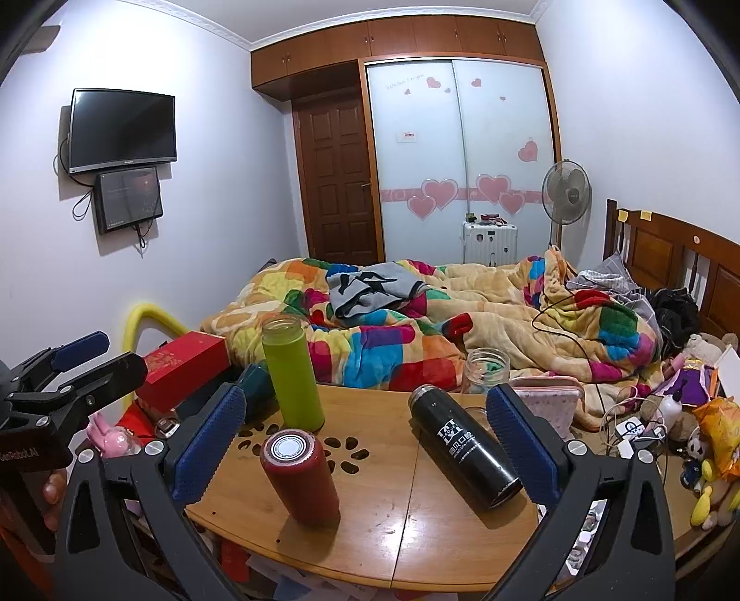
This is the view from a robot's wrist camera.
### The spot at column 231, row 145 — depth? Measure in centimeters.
183.5

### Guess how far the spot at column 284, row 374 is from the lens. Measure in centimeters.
37.0

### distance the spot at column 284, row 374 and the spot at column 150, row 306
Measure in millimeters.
1318

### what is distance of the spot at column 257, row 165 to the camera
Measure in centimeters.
222.2

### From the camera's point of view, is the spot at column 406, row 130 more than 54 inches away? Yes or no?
Yes

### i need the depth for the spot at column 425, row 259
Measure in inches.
92.1

